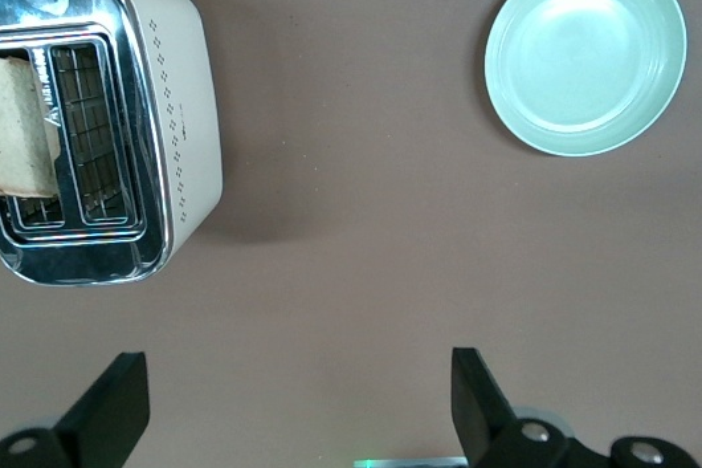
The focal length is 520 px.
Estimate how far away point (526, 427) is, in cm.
10.6
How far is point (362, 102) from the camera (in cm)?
55.6
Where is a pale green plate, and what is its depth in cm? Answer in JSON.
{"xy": [586, 52], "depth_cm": 53.0}
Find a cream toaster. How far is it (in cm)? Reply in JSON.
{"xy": [180, 123], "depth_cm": 43.7}
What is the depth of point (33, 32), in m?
0.37
